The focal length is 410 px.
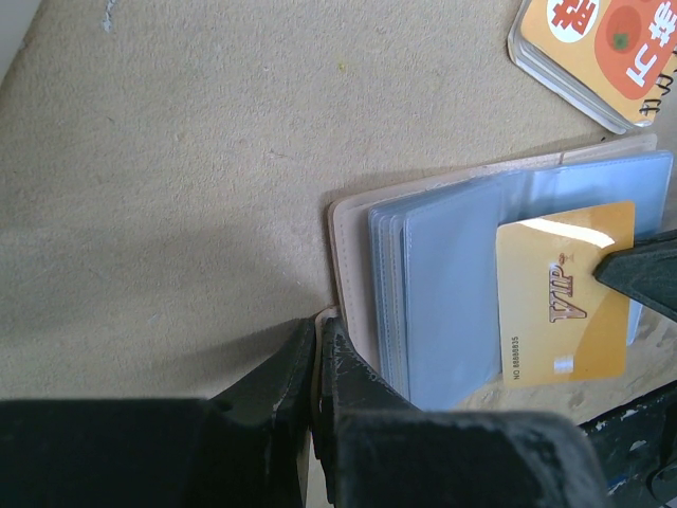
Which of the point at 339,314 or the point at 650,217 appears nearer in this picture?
the point at 339,314

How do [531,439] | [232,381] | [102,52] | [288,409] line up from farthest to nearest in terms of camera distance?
[232,381]
[102,52]
[288,409]
[531,439]

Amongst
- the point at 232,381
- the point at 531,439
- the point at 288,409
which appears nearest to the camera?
the point at 531,439

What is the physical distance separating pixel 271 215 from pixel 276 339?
1.80 inches

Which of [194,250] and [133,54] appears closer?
[133,54]

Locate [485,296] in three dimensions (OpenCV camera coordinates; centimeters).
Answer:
(5.8, 1.6, 16.8)

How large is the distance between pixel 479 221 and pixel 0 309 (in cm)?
15.3

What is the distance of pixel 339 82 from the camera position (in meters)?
0.13

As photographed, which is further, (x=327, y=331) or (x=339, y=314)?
(x=339, y=314)

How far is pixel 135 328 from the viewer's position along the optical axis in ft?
0.41

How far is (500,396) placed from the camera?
21.5cm

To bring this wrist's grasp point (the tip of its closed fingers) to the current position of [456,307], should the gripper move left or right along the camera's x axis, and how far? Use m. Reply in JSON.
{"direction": "right", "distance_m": 0.052}

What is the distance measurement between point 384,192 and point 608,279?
100 millimetres

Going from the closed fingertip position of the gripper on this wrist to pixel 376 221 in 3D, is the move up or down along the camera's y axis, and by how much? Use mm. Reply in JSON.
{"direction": "up", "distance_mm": 37}

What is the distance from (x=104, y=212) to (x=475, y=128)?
4.98 inches

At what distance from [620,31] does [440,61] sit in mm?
72

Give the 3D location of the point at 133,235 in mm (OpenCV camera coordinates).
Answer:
(-60, -6, 117)

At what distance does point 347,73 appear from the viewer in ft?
0.41

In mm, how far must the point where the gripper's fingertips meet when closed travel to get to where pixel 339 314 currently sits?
9

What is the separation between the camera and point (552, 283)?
0.17 metres

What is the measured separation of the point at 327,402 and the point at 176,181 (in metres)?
0.08

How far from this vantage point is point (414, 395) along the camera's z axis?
0.536 feet

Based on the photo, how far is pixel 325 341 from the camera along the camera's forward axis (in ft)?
0.39

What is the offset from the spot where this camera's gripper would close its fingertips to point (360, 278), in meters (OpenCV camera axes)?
(0.014, -0.017, 0.001)

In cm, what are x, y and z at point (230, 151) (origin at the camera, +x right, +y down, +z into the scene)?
(-3.3, -3.1, 12.0)

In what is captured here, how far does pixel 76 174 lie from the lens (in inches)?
4.20

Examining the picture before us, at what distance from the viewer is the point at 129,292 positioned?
12.2 centimetres
